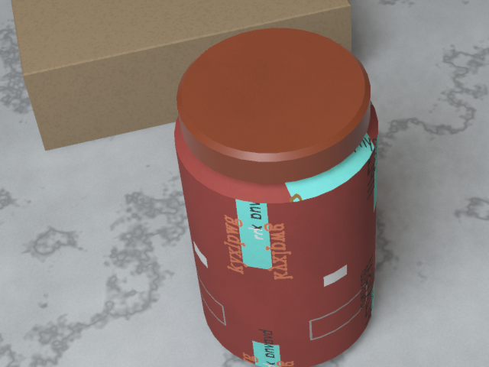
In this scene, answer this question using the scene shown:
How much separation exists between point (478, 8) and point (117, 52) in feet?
0.706

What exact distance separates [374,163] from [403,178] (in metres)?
0.136

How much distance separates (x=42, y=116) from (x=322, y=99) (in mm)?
207

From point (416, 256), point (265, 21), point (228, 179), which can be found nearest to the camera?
point (228, 179)

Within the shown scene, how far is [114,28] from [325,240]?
0.646ft

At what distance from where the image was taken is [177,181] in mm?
542

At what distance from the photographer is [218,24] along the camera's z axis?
538 mm

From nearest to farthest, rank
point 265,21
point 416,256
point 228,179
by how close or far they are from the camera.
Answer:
1. point 228,179
2. point 416,256
3. point 265,21

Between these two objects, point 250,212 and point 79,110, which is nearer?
point 250,212

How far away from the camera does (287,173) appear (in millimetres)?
372

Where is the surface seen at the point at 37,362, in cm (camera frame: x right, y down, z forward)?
(-9.1, 7.8, 47.5)

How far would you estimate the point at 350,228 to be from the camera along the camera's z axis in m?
0.404

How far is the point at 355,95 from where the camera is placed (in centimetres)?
38.3

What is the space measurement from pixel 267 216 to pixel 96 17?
20.8cm

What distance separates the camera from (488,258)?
1.624 ft

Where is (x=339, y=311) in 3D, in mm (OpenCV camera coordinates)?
(38, 51, 437)

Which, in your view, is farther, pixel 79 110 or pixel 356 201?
pixel 79 110

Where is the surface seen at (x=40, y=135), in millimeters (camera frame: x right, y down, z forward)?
(-104, -24, 554)

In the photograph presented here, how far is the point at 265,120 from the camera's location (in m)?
0.378

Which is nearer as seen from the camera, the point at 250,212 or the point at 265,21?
the point at 250,212

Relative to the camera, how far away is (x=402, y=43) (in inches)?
23.60

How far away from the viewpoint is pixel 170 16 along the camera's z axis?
54.5 centimetres

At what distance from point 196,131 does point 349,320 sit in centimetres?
11.8
